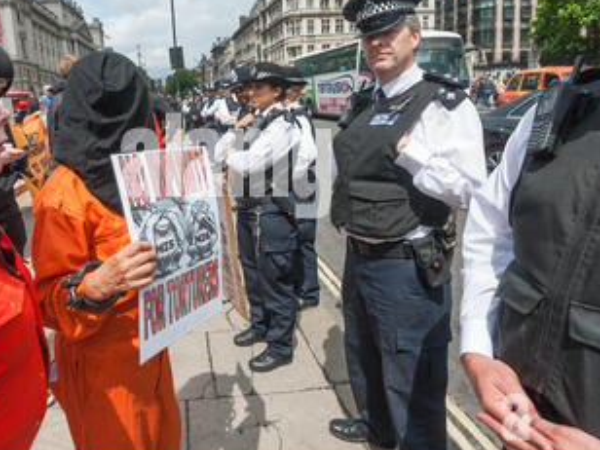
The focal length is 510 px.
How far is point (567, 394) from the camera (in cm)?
100.2
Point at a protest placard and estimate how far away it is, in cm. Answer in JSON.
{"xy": [176, 240], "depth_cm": 148.9}
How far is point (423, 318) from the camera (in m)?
1.893
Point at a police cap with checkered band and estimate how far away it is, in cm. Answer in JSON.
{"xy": [382, 8], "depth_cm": 202.3}
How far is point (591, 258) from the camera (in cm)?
95.4
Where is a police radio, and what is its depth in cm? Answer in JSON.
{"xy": [552, 113], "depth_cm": 111.9}
